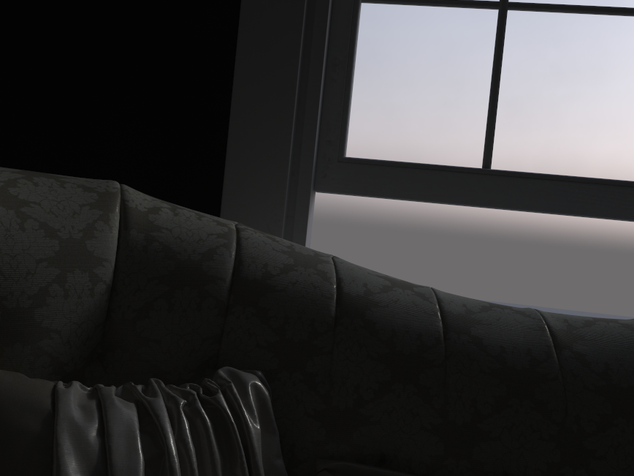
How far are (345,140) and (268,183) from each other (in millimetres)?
255

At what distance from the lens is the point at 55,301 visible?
3.44 ft

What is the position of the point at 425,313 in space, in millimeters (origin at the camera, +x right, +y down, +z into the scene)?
(208, 144, 1249)

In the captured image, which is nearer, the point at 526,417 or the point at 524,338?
the point at 526,417

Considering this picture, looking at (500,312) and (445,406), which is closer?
(445,406)

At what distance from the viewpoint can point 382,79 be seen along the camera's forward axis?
1822mm

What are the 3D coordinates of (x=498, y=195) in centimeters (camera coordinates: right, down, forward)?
(49, -11, 176)

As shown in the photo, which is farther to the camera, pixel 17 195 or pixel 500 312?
pixel 500 312

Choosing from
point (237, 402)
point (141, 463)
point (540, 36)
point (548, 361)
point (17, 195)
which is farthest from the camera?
point (540, 36)

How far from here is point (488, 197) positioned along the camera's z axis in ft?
5.78

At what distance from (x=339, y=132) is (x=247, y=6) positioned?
42 centimetres

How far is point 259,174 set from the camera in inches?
69.1

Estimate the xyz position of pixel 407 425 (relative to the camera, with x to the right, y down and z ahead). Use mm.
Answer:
(158, 328, 1136)

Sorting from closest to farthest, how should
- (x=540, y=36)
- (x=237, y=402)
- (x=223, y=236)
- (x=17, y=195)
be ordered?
(x=237, y=402), (x=17, y=195), (x=223, y=236), (x=540, y=36)

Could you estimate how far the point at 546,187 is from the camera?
1742mm

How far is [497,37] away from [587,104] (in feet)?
0.99

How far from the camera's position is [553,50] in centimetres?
176

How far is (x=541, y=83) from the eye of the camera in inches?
69.6

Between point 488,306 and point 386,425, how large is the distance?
13.6 inches

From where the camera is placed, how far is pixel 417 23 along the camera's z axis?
181 centimetres

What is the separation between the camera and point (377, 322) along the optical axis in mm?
1213

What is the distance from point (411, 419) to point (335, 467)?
0.52 ft

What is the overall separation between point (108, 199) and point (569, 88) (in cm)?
125
